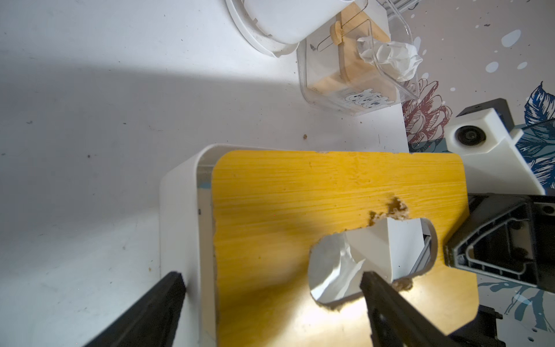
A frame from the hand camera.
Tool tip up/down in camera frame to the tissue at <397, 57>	Up
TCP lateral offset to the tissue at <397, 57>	Right by 14.3 cm
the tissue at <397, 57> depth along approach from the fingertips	19.2 cm
